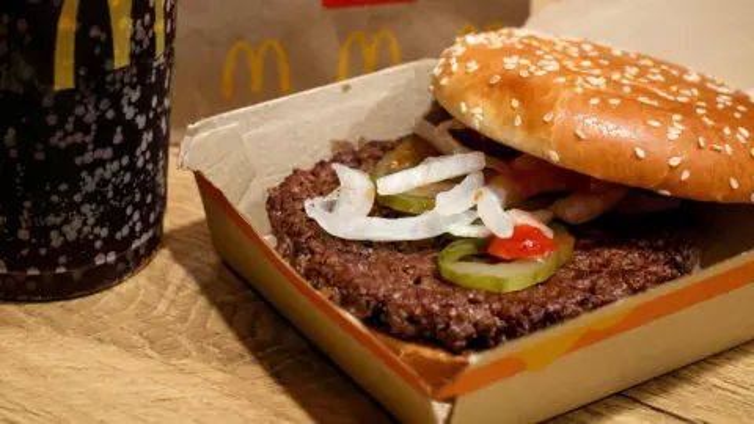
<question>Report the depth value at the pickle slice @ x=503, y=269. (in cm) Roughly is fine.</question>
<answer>34</answer>
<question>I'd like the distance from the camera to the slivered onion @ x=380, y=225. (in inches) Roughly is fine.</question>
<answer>14</answer>
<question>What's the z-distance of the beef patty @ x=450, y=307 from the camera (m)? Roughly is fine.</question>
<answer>0.32</answer>
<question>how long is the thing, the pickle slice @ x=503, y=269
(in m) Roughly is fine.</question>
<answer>0.03</answer>
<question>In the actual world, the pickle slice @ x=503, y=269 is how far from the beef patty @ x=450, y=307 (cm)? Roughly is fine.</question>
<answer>2</answer>
